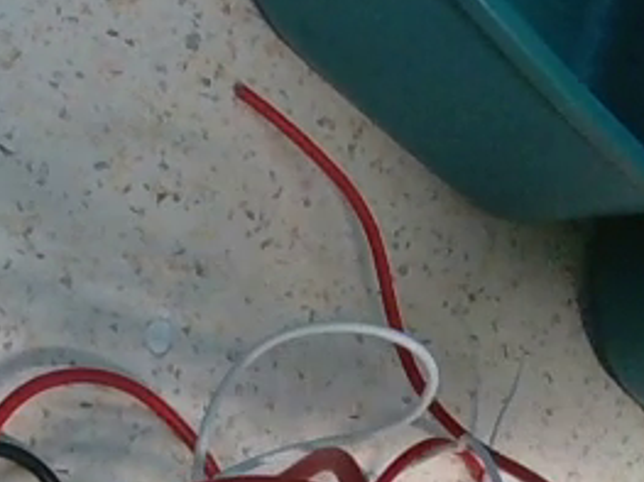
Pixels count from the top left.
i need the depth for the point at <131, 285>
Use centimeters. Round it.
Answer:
21 centimeters or so.
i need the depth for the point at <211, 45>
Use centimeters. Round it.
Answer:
24 centimeters or so.
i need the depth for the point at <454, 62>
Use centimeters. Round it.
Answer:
22 centimeters or so.
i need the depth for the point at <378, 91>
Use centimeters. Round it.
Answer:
24 centimeters or so.
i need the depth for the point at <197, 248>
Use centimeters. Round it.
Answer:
22 centimeters or so.
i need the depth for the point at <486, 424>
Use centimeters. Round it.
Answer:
29 centimeters or so.
